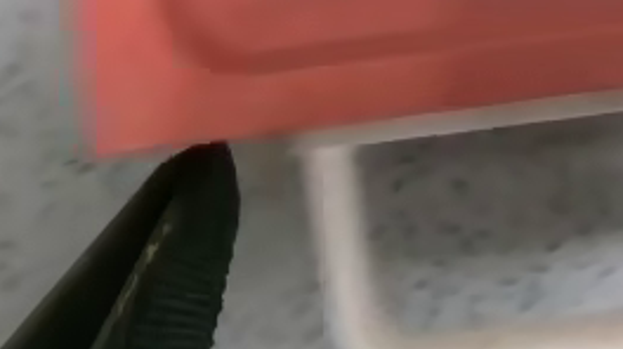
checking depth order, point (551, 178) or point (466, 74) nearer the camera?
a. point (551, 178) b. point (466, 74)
b.

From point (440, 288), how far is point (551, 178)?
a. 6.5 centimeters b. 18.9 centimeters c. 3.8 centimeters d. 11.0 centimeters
c.

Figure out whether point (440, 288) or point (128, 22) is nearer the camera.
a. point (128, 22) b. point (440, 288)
a.

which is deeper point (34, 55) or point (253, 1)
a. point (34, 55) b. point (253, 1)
a.

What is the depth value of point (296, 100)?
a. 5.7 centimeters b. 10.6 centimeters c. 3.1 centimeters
b.

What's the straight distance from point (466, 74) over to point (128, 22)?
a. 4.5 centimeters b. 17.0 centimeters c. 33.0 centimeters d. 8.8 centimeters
a.

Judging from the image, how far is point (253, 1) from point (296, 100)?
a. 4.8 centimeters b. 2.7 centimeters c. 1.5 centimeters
c.

